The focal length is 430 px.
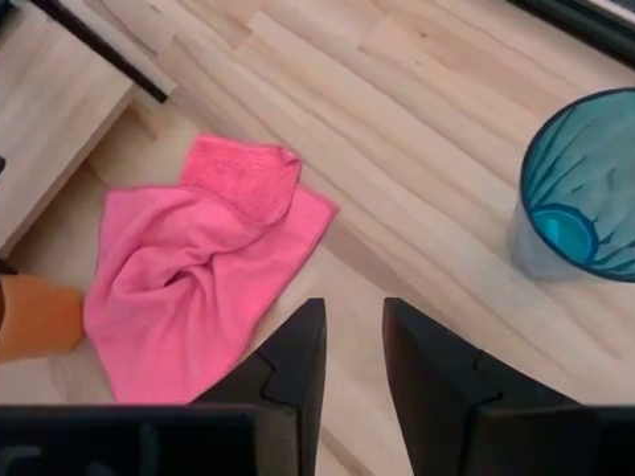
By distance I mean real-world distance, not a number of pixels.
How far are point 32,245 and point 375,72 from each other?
0.424 meters

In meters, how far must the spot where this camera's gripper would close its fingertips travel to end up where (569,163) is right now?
0.225

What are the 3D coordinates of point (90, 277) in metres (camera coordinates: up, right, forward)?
(-0.042, -0.243, 0.455)

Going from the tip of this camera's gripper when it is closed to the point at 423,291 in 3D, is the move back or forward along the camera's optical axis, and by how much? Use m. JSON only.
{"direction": "forward", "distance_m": 0.248}

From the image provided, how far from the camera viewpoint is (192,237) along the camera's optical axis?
0.402 metres

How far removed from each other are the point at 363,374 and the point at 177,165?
28.3cm

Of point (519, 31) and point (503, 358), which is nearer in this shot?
point (503, 358)

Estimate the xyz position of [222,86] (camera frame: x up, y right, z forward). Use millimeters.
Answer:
(161, -101, 456)

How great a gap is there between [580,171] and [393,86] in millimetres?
186

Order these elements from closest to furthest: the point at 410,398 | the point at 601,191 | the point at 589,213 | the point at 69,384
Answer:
the point at 410,398
the point at 601,191
the point at 589,213
the point at 69,384

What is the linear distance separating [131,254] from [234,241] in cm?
11.6

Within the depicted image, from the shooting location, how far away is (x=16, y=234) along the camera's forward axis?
446 mm

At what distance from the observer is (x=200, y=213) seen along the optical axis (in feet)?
1.340

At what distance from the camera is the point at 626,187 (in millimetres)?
265

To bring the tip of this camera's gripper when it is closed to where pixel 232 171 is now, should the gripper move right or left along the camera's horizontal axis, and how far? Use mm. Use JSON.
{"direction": "left", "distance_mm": 95}

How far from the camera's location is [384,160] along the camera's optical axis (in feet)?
1.278

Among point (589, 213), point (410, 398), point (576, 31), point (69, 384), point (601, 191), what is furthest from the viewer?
point (69, 384)

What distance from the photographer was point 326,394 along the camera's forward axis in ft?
1.188

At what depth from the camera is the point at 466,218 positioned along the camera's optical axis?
35.9 centimetres

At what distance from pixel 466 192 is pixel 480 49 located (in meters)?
0.134

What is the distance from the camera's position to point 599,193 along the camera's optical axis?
0.294 meters

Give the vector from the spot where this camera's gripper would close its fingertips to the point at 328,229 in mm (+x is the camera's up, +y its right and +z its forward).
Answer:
(27, -1, 282)

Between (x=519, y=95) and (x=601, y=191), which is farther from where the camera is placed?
(x=519, y=95)

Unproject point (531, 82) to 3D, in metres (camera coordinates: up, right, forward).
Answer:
(0.134, 0.184, 0.366)

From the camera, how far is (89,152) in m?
0.446

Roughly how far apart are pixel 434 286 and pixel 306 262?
11.5 cm

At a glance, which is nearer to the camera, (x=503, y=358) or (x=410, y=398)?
(x=410, y=398)
